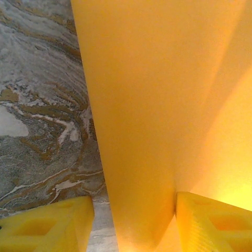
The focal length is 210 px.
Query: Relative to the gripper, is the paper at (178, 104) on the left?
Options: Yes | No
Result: No
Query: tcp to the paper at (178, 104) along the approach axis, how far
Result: 1.6 centimetres
